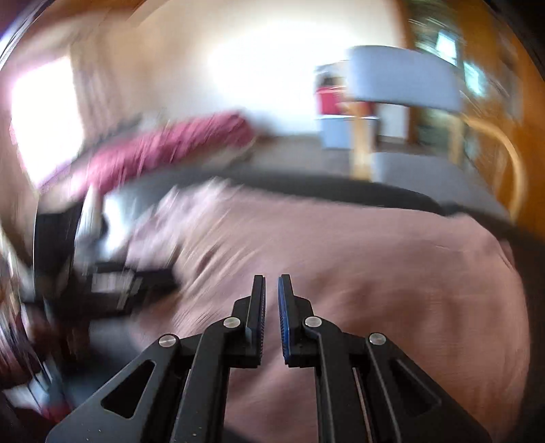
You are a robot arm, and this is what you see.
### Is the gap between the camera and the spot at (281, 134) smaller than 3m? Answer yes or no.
yes

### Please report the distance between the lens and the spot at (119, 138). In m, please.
2.336m

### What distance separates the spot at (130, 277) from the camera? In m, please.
0.180m

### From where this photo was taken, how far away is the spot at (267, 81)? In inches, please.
83.6in

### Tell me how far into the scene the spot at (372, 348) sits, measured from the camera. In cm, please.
5.7cm

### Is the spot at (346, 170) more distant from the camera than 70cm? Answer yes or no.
yes

